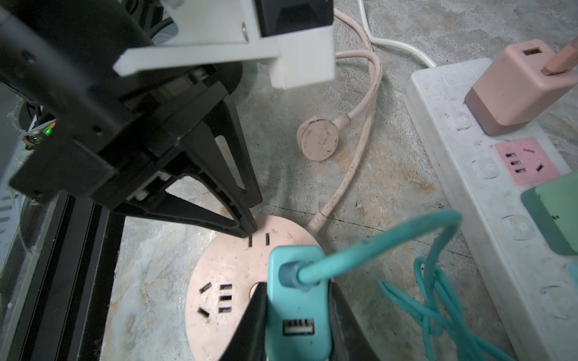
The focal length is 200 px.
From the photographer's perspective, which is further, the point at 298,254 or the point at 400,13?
the point at 400,13

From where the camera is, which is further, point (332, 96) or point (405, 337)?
point (332, 96)

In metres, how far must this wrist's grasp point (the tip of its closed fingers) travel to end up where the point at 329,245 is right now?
0.08

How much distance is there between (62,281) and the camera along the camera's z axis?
0.17 meters

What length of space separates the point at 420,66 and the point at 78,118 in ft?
0.95

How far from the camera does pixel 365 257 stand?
69 mm

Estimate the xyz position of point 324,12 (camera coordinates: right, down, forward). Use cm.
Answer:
(1.0, -5.8, 7.6)

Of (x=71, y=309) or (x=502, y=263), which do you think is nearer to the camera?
(x=502, y=263)

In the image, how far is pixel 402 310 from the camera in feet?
0.49

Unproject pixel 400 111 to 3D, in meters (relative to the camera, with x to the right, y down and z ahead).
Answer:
(0.108, -0.065, 0.213)

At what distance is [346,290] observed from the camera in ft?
0.51

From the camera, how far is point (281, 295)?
0.260 feet

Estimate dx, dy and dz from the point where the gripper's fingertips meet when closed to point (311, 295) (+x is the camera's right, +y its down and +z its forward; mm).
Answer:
(6, -7, -15)

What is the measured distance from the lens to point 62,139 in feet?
0.23

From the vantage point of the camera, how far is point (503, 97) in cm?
14.3

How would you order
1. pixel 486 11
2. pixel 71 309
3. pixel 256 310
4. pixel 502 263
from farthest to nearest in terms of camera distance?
pixel 486 11
pixel 71 309
pixel 502 263
pixel 256 310

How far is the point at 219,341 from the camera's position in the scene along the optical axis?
0.13 metres

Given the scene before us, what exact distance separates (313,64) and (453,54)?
25.0 cm

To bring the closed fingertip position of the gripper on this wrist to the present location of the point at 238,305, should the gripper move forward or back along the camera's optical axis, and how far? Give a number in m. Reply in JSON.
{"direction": "forward", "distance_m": 0.038}

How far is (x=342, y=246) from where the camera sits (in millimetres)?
169

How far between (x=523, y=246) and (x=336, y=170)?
0.444 feet

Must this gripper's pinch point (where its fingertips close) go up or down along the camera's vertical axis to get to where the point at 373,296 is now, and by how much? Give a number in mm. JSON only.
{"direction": "down", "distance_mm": 34}

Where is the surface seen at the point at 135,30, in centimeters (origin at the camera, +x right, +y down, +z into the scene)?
(-7.4, -6.3, 9.2)

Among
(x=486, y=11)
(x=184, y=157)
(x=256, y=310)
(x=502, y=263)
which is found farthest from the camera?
(x=486, y=11)

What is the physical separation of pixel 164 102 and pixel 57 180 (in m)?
0.05

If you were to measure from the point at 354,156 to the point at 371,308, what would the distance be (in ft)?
0.39

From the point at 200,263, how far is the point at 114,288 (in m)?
0.09
